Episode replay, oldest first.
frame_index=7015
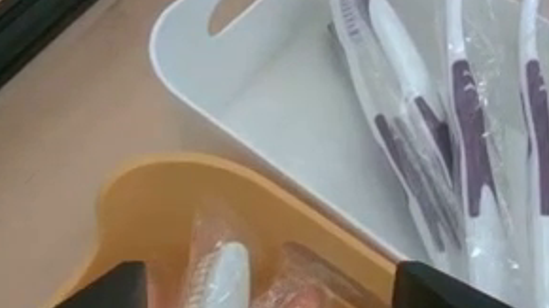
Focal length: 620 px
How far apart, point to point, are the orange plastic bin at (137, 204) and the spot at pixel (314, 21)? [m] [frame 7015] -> 0.139 m
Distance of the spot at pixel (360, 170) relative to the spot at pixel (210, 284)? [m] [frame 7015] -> 0.114 m
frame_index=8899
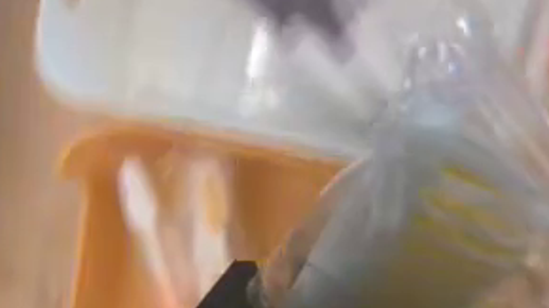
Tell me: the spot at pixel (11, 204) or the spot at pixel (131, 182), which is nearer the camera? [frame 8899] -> The spot at pixel (131, 182)
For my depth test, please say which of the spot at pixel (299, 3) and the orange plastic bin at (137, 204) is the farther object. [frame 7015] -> The spot at pixel (299, 3)
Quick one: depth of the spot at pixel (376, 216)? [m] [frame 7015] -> 0.251 m
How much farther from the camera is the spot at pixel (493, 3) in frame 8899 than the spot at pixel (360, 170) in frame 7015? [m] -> 0.040 m
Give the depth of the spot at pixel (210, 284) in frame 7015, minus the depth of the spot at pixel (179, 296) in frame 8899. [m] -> -0.110 m
